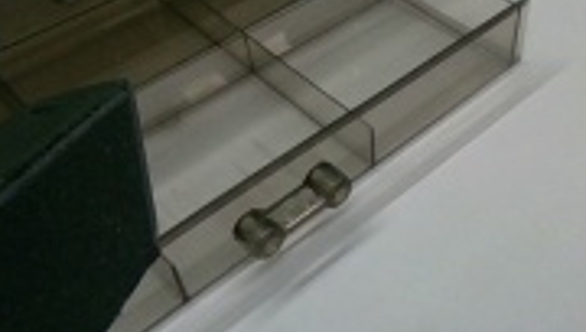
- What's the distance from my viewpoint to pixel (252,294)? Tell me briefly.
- Estimated at 20.9 centimetres.
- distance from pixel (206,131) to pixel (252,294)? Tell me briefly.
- Close to 7.2 centimetres.
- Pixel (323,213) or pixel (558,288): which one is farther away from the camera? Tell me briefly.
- It would be pixel (323,213).
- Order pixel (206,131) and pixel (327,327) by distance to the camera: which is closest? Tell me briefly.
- That would be pixel (327,327).
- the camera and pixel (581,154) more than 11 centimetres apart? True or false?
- True
